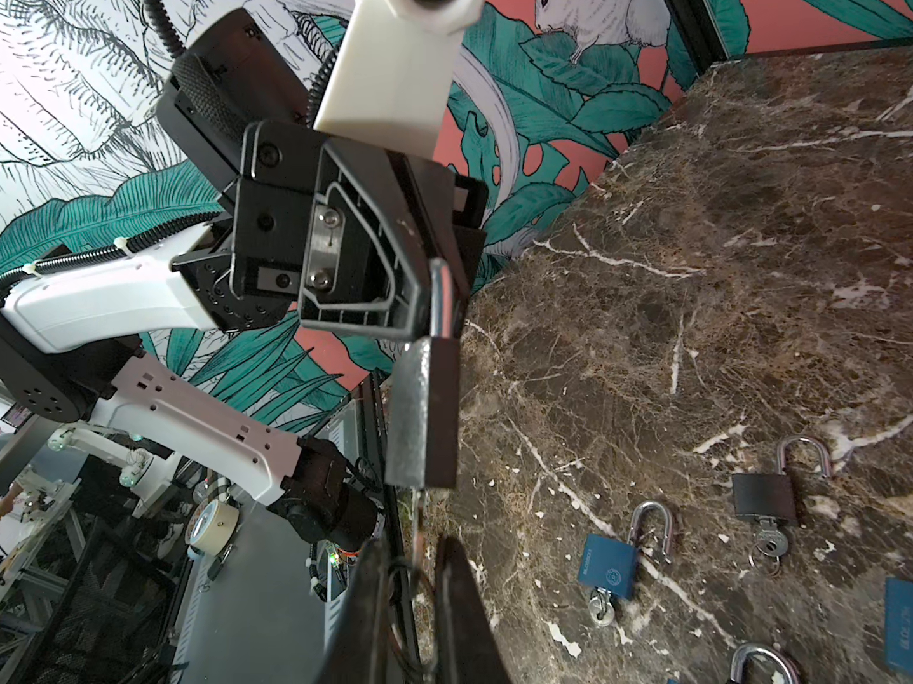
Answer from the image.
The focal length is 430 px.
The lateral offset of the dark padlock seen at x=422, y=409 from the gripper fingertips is 0.4 centimetres right.
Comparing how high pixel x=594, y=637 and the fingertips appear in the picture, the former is lower.
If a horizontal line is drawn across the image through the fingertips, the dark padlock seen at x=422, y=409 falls above it.
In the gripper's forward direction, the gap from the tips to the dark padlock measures 0.9 centimetres.
